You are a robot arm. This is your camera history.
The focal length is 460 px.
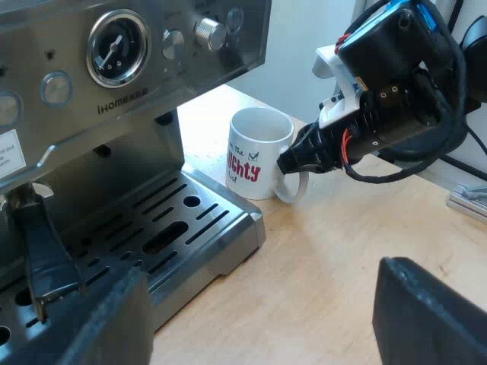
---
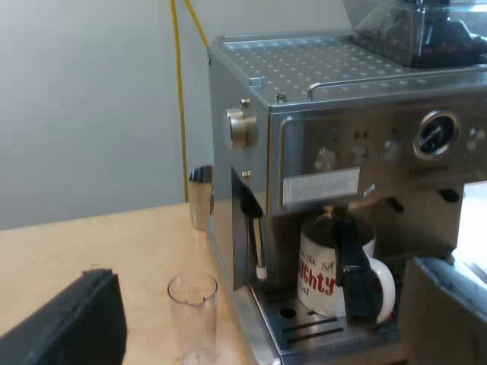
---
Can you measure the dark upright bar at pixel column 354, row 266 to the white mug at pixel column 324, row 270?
11.7cm

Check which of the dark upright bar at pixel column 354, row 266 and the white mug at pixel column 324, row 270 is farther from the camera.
the white mug

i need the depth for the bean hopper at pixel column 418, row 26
43.6cm

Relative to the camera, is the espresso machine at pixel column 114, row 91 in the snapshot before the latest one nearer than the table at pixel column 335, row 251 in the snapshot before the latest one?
yes

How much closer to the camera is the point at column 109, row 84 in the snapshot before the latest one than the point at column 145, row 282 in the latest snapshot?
38.3cm

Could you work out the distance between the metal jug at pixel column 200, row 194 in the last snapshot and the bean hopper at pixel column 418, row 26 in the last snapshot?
41.1cm

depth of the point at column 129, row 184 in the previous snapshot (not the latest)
49.7cm

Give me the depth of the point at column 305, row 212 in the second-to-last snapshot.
59.5cm

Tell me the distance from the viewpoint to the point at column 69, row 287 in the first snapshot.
24.2cm

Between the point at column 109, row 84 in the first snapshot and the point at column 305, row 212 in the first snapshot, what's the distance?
36.8cm

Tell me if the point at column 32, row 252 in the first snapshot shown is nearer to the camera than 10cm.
no

